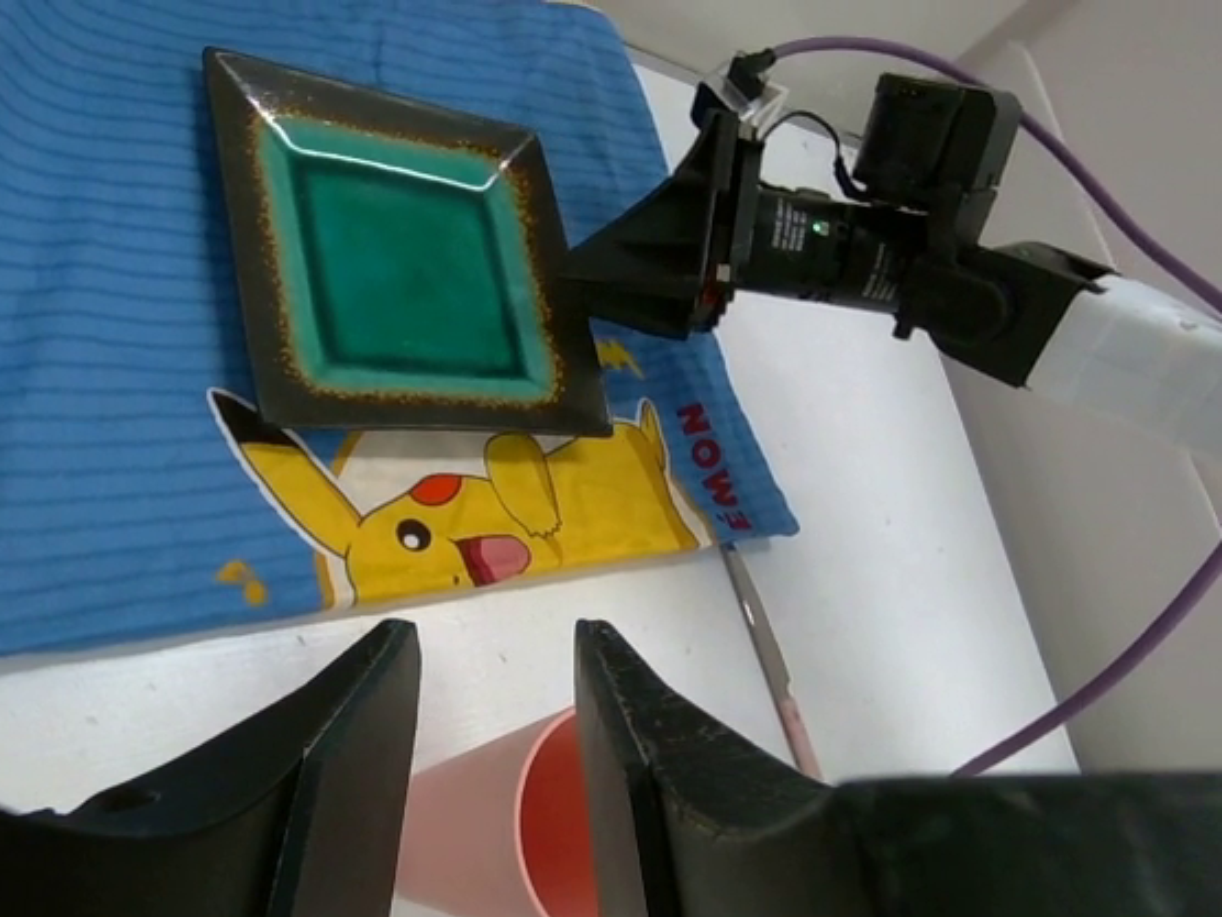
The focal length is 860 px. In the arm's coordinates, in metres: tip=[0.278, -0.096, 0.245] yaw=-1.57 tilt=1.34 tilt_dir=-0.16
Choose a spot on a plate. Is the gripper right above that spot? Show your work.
Plate: pixel (398, 242)
Going straight down, the gripper lands at: (173, 781)
Error right in the image ≈ 0.073 m
Error up in the image ≈ 0.286 m
Image right, in the arm's axes = (cos(yaw), sin(yaw)) = (cos(-1.57), sin(-1.57)) = (0.001, -1.000)
Image up, in the arm's axes = (-sin(yaw), cos(yaw)) = (1.000, 0.001)
Move = error right × image right + error up × image up = 0.073 × (0.001, -1.000) + 0.286 × (1.000, 0.001) = (0.286, -0.073) m
Goal = tip + move = (0.278, -0.096) + (0.286, -0.073) = (0.564, -0.169) m
Length of the move = √(0.286² + (-0.073)²) = 0.295 m
Lined up (within 0.02 m)? 0.295 ≥ 0.02, so no
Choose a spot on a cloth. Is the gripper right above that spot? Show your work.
Cloth: pixel (110, 504)
Going straight down, the gripper lands at: (173, 781)
Error right in the image ≈ -0.041 m
Error up in the image ≈ 0.103 m
Image right, in the arm's axes = (cos(yaw), sin(yaw)) = (cos(-1.57), sin(-1.57)) = (0.001, -1.000)
Image up, in the arm's axes = (-sin(yaw), cos(yaw)) = (1.000, 0.001)
Move = error right × image right + error up × image up = -0.041 × (0.001, -1.000) + 0.103 × (1.000, 0.001) = (0.103, 0.041) m
Goal = tip + move = (0.278, -0.096) + (0.103, 0.041) = (0.381, -0.055) m
Length of the move = √(0.103² + 0.041²) = 0.111 m
Lined up (within 0.02 m)? 0.111 ≥ 0.02, so no
